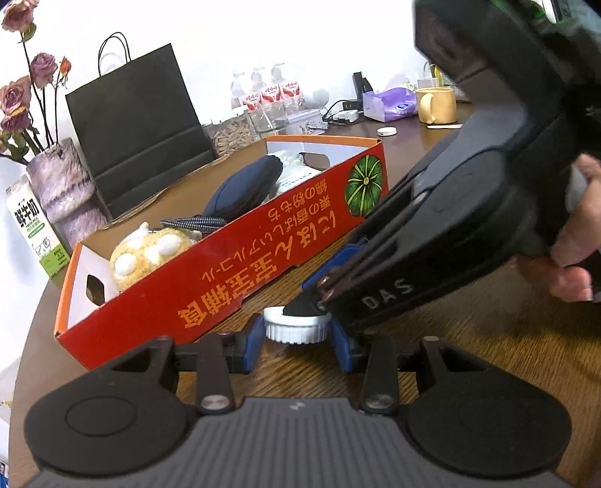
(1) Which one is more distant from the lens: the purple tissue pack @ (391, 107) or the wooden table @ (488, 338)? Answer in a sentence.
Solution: Ranking the purple tissue pack @ (391, 107) and the wooden table @ (488, 338) by depth, the farther comes out as the purple tissue pack.
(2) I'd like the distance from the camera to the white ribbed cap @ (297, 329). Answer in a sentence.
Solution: The z-distance from the camera to the white ribbed cap @ (297, 329) is 14.5 centimetres.
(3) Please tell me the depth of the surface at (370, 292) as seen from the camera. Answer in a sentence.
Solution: The camera depth at the surface at (370, 292) is 9.3 centimetres.
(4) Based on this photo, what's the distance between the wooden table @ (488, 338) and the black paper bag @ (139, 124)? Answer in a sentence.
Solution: As the crow flies, the wooden table @ (488, 338) to the black paper bag @ (139, 124) is 62.8 centimetres.
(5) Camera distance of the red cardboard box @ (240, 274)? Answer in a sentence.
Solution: The image puts the red cardboard box @ (240, 274) at a depth of 20.6 centimetres.
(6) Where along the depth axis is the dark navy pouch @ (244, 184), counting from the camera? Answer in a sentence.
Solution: From where the picture was taken, the dark navy pouch @ (244, 184) is about 25.6 centimetres away.
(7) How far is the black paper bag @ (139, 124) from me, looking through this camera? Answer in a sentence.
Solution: Measured from the camera, the black paper bag @ (139, 124) is 46.1 centimetres away.
